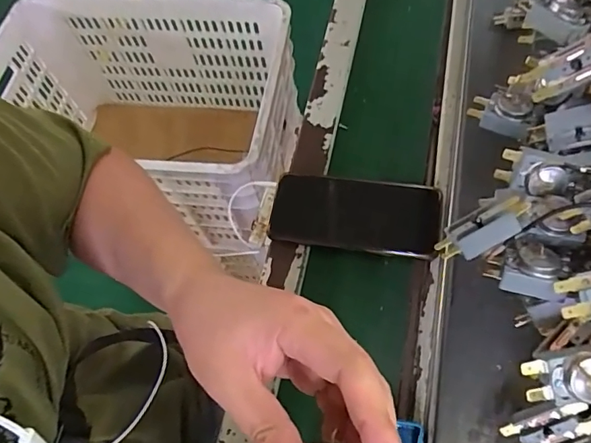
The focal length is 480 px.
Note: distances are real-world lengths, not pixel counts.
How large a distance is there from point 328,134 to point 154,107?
66.7 centimetres

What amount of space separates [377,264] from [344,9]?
33.0 centimetres

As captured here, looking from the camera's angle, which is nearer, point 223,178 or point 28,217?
point 28,217

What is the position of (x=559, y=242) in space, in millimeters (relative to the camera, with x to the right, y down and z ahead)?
(169, 13, 306)

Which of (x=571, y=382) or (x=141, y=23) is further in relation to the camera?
(x=141, y=23)

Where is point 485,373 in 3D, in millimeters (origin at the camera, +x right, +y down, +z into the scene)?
(148, 118, 373)

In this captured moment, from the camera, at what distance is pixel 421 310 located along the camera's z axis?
429 millimetres

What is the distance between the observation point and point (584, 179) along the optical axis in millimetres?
315

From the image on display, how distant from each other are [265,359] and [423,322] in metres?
0.237

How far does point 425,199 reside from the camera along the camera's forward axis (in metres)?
0.458

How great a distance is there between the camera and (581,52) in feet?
1.007

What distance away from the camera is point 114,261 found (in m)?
0.331

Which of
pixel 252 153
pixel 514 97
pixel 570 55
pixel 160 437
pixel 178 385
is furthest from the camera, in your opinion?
pixel 252 153

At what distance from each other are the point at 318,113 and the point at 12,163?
32.1 centimetres

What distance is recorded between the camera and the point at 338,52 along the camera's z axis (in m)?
0.565

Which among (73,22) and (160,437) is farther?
(73,22)

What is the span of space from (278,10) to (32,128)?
0.548 metres

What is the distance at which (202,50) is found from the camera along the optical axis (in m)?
0.902

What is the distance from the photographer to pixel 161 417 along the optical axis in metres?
0.427

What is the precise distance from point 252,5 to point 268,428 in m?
0.734

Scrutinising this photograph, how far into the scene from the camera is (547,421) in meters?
0.319

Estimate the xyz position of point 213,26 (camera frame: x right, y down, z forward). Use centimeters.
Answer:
(-14.5, -34.4, 84.4)

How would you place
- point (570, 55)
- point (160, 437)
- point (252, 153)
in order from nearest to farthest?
1. point (570, 55)
2. point (160, 437)
3. point (252, 153)
